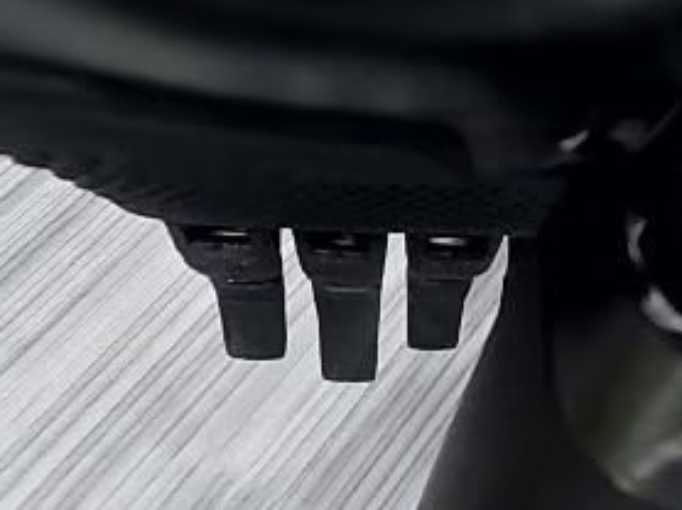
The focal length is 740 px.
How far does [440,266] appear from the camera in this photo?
129 mm

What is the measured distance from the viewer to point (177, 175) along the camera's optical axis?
80 mm

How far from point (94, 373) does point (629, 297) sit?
2.061 ft

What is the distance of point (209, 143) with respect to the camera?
0.237 ft

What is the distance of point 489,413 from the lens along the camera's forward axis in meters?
0.077

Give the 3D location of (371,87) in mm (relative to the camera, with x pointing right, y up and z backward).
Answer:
(3, 13, -62)

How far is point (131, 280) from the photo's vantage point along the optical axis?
26.60 inches

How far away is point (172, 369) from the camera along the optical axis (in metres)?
0.654

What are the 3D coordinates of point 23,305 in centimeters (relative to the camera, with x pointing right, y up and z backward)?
(-25.8, -4.5, -65.4)

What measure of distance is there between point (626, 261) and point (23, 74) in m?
0.052

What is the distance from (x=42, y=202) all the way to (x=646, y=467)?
2.254 ft

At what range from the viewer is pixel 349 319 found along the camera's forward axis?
17.8 cm

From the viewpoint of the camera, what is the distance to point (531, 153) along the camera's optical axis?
6.7 cm

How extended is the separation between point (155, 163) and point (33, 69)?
15mm

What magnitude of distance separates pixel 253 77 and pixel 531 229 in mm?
38

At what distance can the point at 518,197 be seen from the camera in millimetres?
78

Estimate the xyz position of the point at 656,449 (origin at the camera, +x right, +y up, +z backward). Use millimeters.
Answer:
(28, -17, -63)
